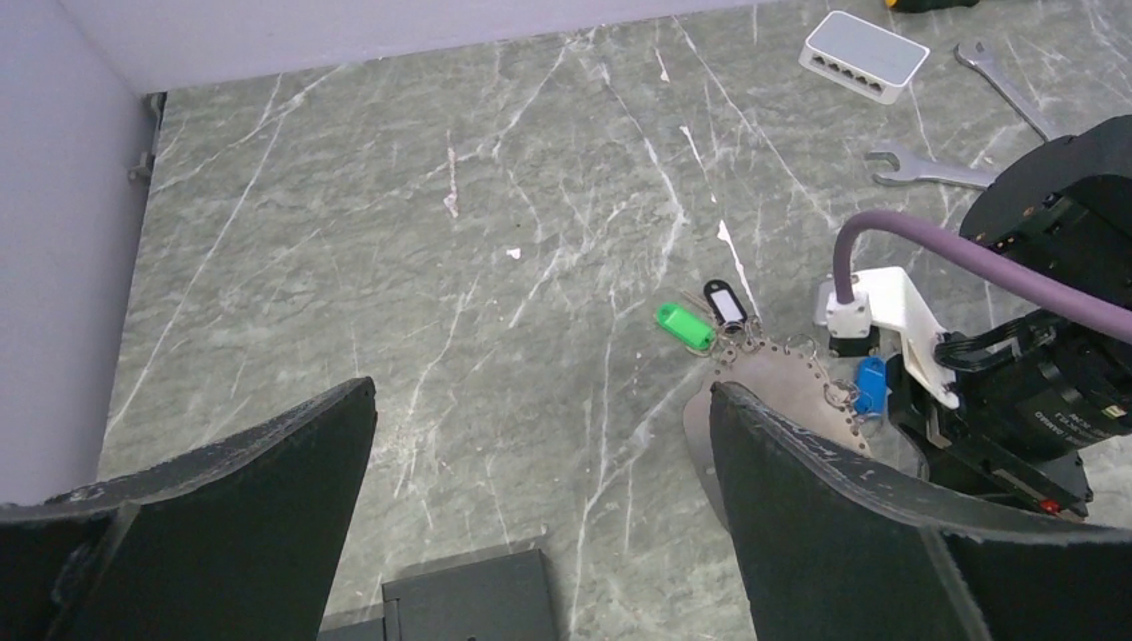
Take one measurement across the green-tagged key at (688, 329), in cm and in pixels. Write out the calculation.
True size: about 4.8 cm
Edges: (659, 308), (710, 344)
Size in the image = sqrt((710 - 659)^2 + (344 - 308)^2) = 62 px
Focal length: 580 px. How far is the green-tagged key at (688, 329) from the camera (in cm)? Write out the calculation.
Depth = focal length * true size / size in the image = 580 * 4.8 / 62 = 44.9 cm
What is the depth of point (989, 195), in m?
0.25
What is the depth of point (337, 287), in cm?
47.4
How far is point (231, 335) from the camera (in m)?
0.46
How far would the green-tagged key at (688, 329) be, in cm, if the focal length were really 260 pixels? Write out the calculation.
Depth = focal length * true size / size in the image = 260 * 4.8 / 62 = 20.1 cm
